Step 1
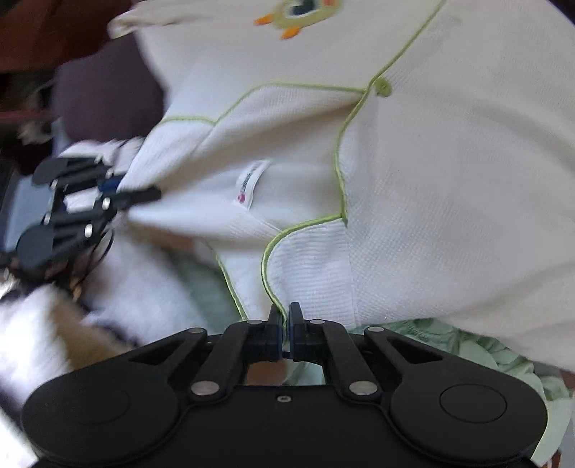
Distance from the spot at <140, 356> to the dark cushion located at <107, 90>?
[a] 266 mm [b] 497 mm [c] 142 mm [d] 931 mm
b

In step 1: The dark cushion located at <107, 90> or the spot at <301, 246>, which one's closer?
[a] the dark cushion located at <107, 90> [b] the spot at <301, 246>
b

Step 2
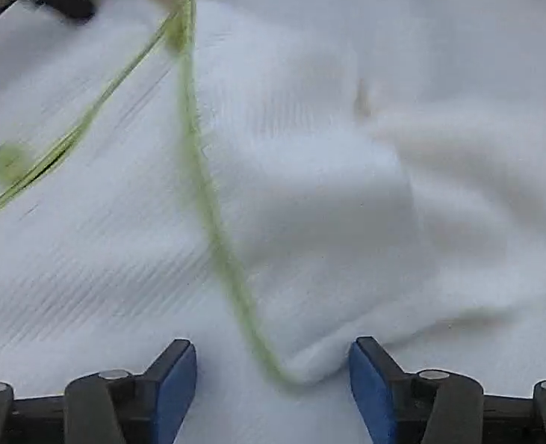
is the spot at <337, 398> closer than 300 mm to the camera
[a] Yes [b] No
a

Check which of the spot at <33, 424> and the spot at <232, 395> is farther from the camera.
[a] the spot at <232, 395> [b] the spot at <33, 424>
a

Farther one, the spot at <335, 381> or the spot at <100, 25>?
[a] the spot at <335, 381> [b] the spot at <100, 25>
b

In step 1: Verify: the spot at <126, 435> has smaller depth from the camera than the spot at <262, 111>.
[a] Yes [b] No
a

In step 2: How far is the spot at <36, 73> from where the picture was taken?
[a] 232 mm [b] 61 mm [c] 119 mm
a

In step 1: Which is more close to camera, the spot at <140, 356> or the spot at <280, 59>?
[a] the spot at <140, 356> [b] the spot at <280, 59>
a

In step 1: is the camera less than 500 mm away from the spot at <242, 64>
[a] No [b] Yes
b

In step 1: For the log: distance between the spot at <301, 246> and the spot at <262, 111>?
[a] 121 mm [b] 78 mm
a

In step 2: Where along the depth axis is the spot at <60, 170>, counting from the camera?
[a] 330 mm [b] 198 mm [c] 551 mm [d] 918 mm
b

